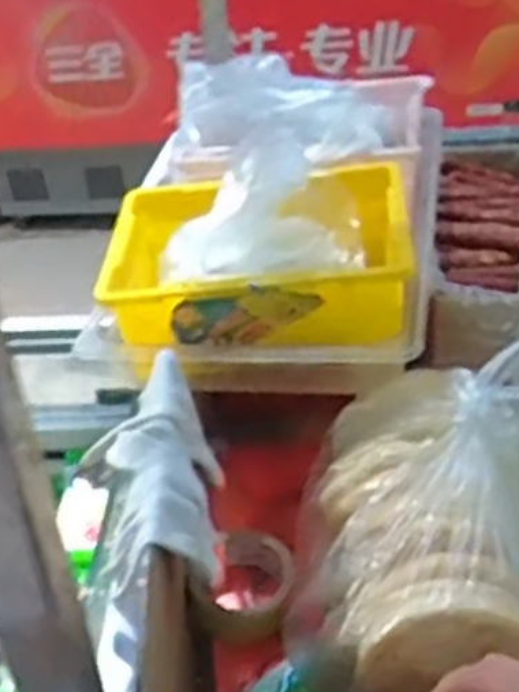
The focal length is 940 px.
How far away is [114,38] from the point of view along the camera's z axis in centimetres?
262.1

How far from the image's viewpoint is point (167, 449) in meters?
0.684

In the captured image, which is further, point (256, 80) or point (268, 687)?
point (256, 80)

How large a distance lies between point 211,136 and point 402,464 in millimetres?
507

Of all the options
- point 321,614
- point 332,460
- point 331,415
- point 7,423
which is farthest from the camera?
point 331,415

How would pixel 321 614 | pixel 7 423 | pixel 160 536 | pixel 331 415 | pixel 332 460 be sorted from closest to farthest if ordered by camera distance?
pixel 7 423
pixel 160 536
pixel 321 614
pixel 332 460
pixel 331 415

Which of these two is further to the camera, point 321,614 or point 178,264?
point 178,264

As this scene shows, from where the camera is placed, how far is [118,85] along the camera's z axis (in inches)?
111.55

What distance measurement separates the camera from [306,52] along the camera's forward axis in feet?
8.778

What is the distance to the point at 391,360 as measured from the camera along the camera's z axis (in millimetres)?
819

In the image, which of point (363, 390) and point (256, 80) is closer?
point (363, 390)

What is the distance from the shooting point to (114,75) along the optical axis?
280.0cm

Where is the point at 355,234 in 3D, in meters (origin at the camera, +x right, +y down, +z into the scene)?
(0.099, -0.115, 0.978)

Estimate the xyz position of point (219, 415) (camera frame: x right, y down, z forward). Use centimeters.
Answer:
(-4.8, 8.2, 111.4)

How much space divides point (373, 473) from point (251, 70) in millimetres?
546

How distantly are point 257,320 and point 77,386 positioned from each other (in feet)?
1.575

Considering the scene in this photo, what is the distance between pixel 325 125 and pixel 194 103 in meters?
0.160

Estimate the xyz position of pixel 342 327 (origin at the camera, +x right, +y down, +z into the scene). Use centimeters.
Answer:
(7.5, -1.7, 86.7)

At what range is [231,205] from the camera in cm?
85.9

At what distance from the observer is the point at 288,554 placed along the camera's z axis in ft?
2.705

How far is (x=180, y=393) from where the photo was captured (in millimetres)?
756

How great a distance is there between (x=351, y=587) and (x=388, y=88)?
0.667m

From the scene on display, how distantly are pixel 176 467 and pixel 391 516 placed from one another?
0.172 m
